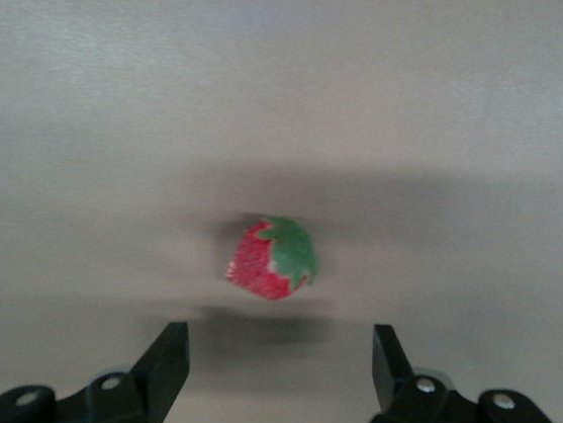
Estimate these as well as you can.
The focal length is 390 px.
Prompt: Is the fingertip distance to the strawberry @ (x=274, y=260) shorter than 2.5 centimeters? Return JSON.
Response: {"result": false}

